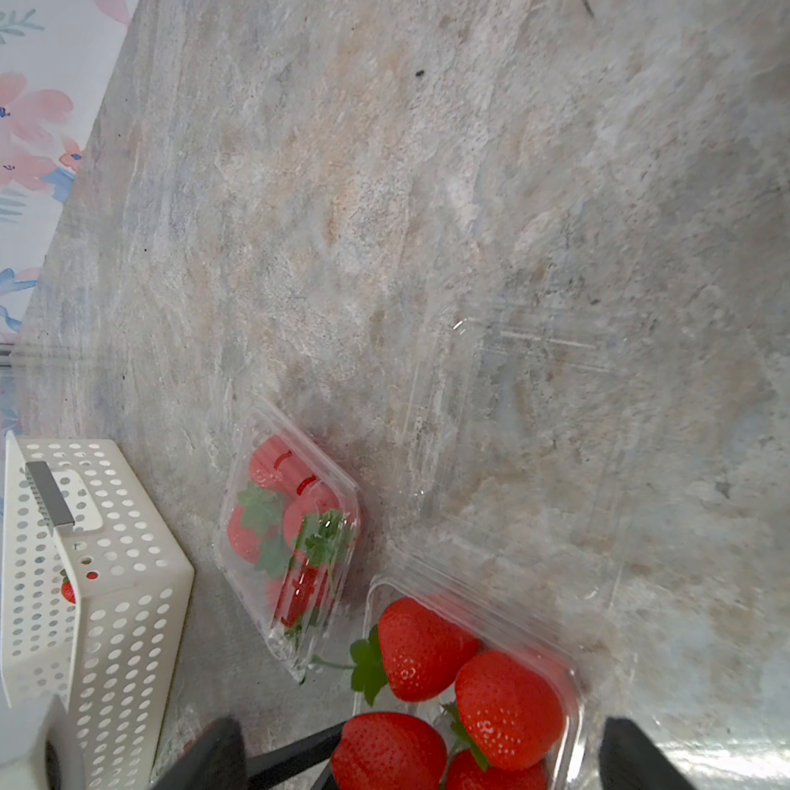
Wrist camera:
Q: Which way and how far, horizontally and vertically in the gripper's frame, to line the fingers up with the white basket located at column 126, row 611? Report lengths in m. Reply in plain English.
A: Move the gripper 0.223 m left and 0.172 m down.
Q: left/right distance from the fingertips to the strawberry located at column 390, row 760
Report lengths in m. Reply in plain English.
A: 0.016 m left.
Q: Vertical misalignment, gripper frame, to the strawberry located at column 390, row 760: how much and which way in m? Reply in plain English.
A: Jog 0.092 m down.
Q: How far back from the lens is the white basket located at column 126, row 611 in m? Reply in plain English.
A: 0.371 m, roughly.
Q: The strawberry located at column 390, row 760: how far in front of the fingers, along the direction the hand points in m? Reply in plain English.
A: 0.060 m from the fingertips.
